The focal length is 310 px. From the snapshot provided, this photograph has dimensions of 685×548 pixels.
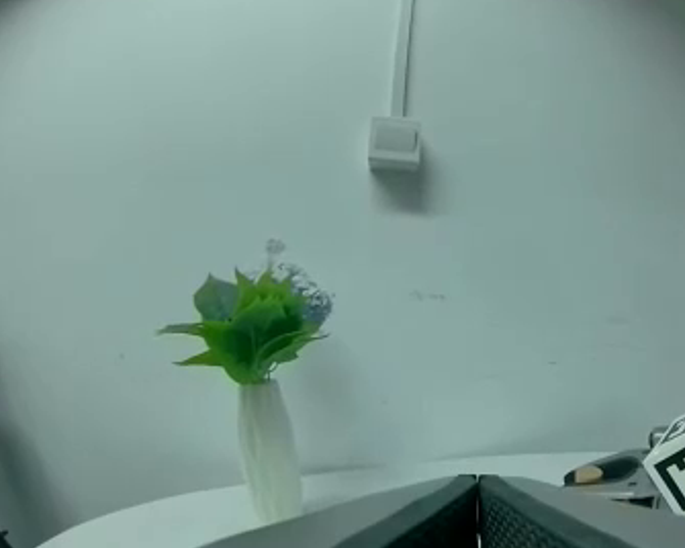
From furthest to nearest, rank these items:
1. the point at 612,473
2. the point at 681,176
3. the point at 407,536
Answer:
the point at 681,176, the point at 612,473, the point at 407,536

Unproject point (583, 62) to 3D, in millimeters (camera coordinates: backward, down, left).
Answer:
(-554, -572, -529)

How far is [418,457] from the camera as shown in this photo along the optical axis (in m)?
0.519

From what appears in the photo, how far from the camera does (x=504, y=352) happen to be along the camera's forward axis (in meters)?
0.517

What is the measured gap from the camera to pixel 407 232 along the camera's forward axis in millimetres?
562

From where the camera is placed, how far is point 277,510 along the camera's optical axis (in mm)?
369

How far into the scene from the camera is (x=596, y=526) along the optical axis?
1.61 inches

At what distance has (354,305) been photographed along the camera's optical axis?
0.562 meters

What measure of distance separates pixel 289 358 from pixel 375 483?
0.279 meters

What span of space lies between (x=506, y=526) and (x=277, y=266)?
448mm

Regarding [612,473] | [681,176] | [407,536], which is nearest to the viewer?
[407,536]

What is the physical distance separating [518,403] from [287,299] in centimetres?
47.6

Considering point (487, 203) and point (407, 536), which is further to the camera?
point (487, 203)

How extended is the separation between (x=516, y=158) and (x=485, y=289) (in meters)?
0.283

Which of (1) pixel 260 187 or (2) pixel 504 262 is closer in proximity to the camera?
(2) pixel 504 262

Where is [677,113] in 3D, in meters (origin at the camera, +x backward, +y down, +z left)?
(-0.506, -0.536, -0.873)

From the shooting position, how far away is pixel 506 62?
1.881ft

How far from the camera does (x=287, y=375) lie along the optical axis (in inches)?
22.27

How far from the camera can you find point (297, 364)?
56.5 centimetres

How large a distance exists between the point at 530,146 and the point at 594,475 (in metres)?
0.617

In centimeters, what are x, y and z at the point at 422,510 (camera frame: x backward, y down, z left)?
(-7.1, 6.7, -1.8)

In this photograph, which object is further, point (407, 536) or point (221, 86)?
point (221, 86)

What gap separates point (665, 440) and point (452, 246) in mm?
459
